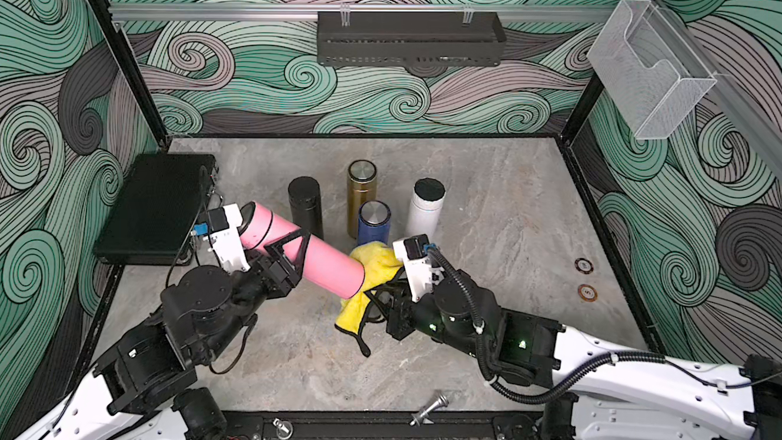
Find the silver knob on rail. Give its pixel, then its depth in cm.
(284, 431), 72.5 cm
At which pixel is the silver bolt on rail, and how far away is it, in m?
(424, 416), 0.765 m
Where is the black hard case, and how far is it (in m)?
(144, 184), 1.053 m
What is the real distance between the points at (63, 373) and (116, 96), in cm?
62.0
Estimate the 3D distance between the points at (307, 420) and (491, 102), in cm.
91.2
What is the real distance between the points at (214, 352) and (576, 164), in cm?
113.5
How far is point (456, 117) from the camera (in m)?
1.241
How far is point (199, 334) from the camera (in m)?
0.473
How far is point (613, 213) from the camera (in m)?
1.080
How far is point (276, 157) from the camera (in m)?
1.196
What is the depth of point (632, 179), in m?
1.011
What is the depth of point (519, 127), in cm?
126.7
